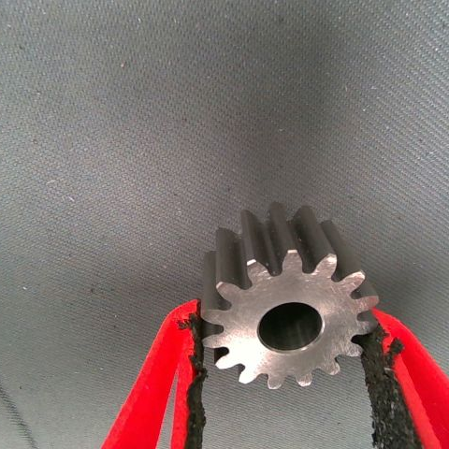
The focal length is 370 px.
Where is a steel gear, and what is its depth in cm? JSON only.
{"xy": [288, 298], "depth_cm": 7.6}
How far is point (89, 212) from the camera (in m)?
0.09
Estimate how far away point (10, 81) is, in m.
0.08
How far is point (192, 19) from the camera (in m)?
0.07
